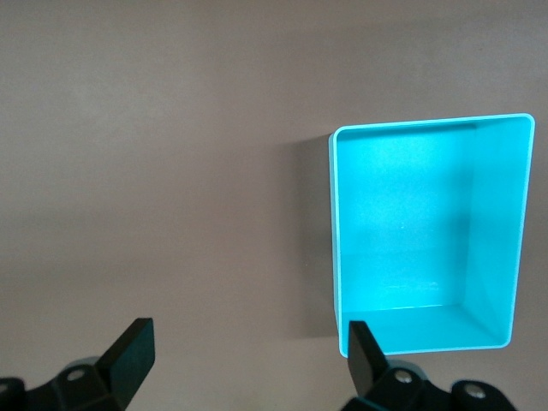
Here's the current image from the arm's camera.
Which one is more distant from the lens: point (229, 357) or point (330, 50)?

point (229, 357)

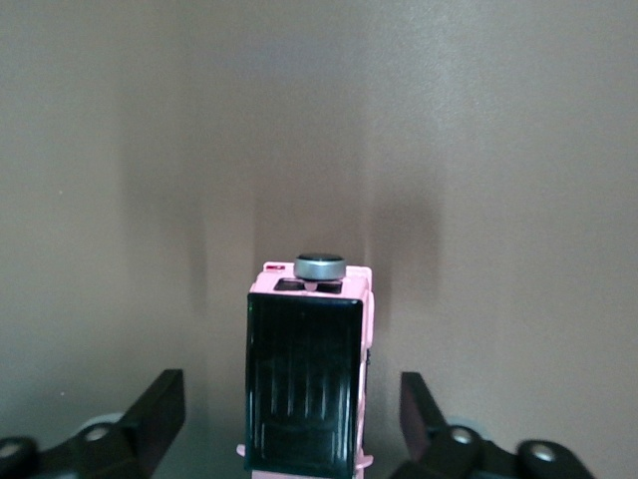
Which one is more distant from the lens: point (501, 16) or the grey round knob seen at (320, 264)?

point (501, 16)

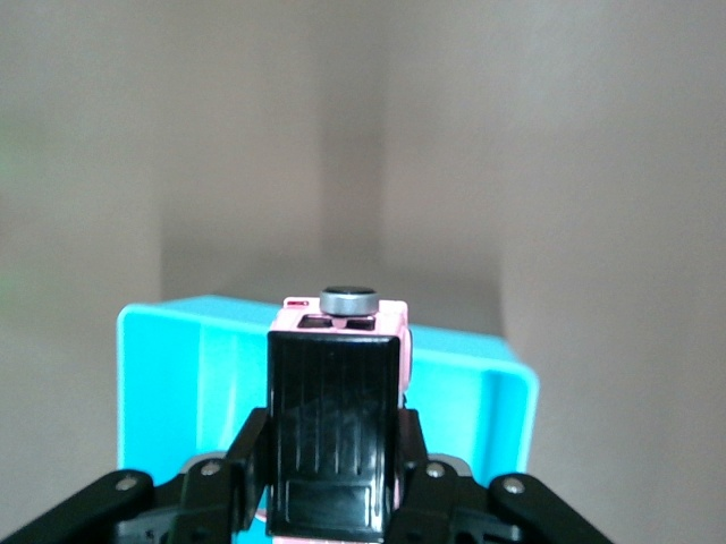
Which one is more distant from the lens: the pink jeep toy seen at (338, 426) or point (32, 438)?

point (32, 438)

